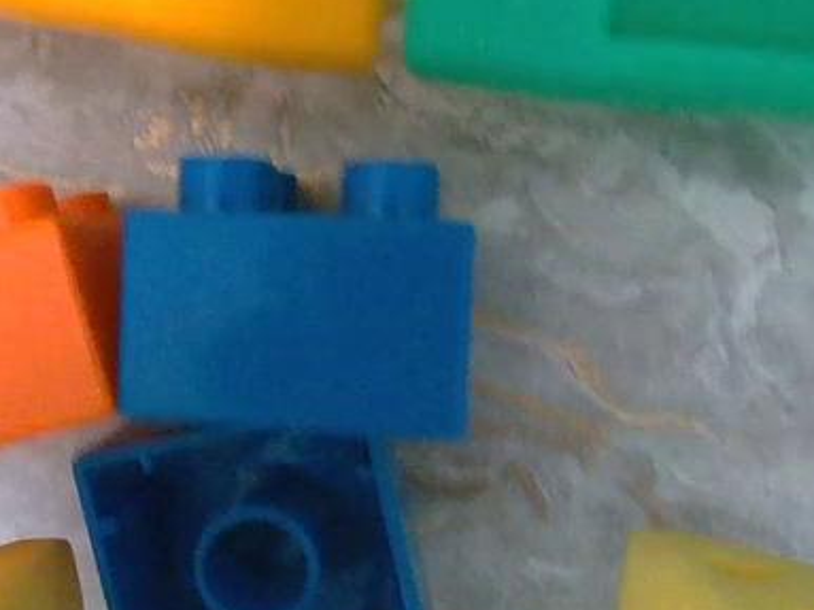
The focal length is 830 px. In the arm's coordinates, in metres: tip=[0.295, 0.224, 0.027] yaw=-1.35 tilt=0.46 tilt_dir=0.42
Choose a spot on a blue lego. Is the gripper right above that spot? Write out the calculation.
Blue lego: at (268, 313)
Going straight down, the gripper lands at: (353, 562)
Offset right in the image ≈ -0.004 m
Offset up in the image ≈ 0.031 m
Image right, in the arm's axes = (cos(yaw), sin(yaw)) = (cos(-1.35), sin(-1.35)) = (0.219, -0.976)
Image up, in the arm's axes = (-sin(yaw), cos(yaw)) = (0.976, 0.219)
Move = offset right × image right + offset up × image up = -0.004 × (0.219, -0.976) + 0.031 × (0.976, 0.219) = (0.029, 0.011) m
Target = tip + move = (0.295, 0.224) + (0.029, 0.011) = (0.324, 0.235) m
Distance to move = √(0.029² + 0.011²) = 0.031 m
Lined up (within 0.02 m)? 0.031 ≥ 0.02, so no
